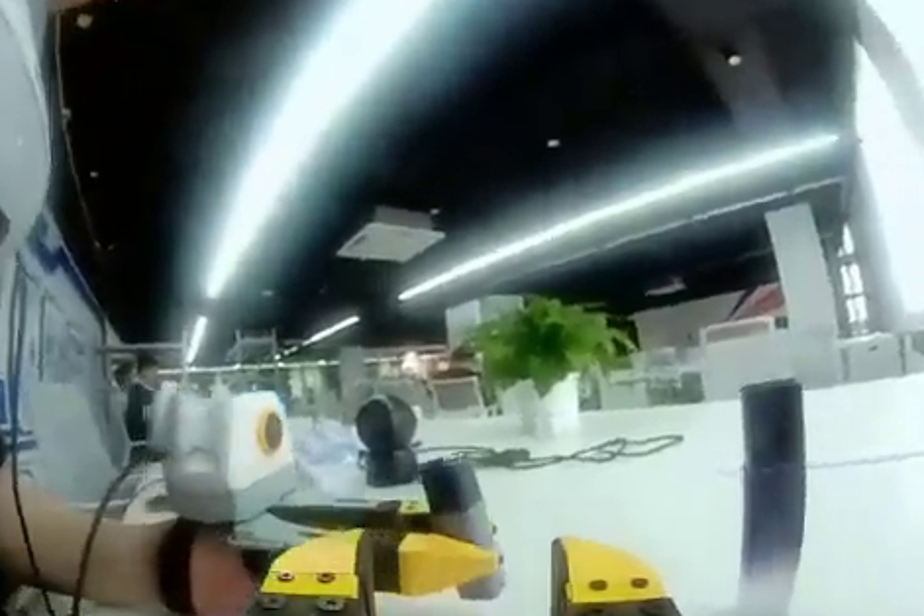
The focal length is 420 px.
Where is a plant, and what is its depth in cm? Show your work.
Position in the image: (544, 342)
Edges: (485, 372), (605, 316)
Size in pixels = √((605 − 485)² + (372 − 316)²) = 132 px
Actual size ≈ 29.5 cm
Depth = focal length × actual size / size in pixels = 420 × 29.5 / 132 = 93.9 cm
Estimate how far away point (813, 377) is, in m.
0.980
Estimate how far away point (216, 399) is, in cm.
19.1
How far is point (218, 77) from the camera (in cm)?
173.5
